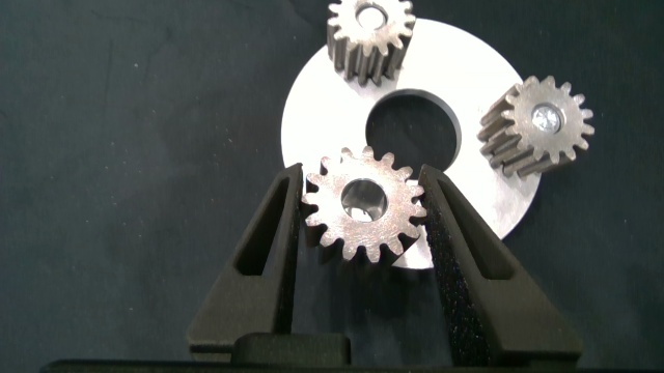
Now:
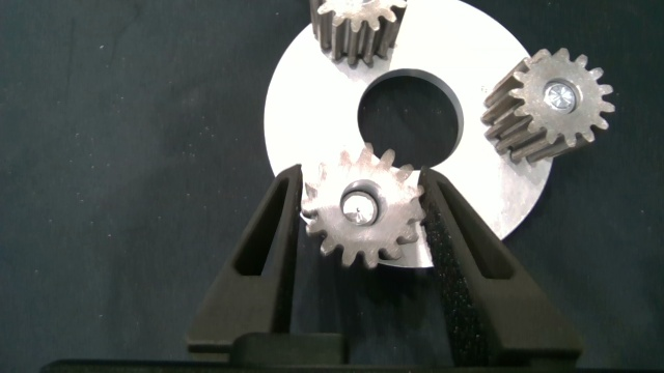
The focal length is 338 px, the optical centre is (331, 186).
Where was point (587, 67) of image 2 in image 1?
[571, 93]
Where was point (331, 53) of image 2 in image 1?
[343, 72]
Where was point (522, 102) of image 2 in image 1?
[512, 122]
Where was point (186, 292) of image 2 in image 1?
[209, 288]
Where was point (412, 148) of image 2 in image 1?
[416, 160]
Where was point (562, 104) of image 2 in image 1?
[548, 125]
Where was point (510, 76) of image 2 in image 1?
[503, 99]
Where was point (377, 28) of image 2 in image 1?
[385, 53]
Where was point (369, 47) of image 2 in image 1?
[378, 68]
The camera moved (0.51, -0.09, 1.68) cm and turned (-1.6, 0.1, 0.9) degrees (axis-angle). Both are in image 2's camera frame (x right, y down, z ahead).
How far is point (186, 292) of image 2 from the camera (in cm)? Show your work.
In image 1: (209, 288)
Lens distortion: small
Without the rotation = (209, 288) rotated by (1.6, -0.1, -0.9) degrees = (211, 280)
Shift in x = 211 - 186 = 25 px
Pixels from centre = 211 - 331 = -120 px
Depth = (focal length * move right - pixels from centre * move ahead) / shift = (338 * 0.51 - (-120) * 1.68) / 25 = (172.38 - (-201.6)) / 25 = 373.98 / 25 = 15.0 cm
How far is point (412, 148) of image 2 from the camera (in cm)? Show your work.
In image 1: (416, 160)
Lens distortion: small
Without the rotation = (416, 160) rotated by (1.6, -0.1, -0.9) degrees = (415, 149)
Shift in x = 415 - 412 = 3 px, too small to triangulate
Estimated depth ≈ 16.5 cm
